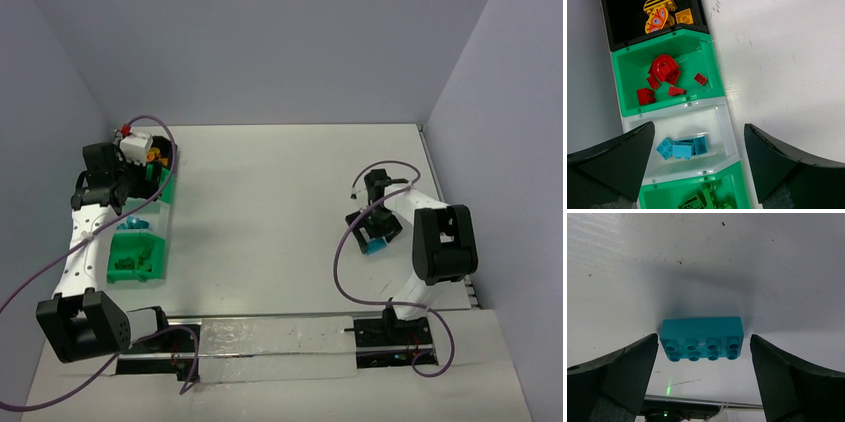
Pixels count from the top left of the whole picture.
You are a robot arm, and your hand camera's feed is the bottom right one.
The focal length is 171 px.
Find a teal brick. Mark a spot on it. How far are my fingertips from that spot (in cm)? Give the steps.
Where the fingertips would meet: at (703, 337), depth ≈ 14.9 cm
Teal brick: at (701, 329), depth ≈ 13.2 cm
Forward = object depth − fingertip depth = 13.2 − 14.9 = -1.7 cm
Right of the fingertips ≈ -0.1 cm
Down from the fingertips ≈ -0.8 cm
Distance = √(forward² + right² + down²) = √((-1.7)² + (-0.1)² + (-0.8)²) = 1.9 cm
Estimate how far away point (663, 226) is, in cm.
8.6
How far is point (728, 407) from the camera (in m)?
0.324
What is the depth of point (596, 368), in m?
0.075
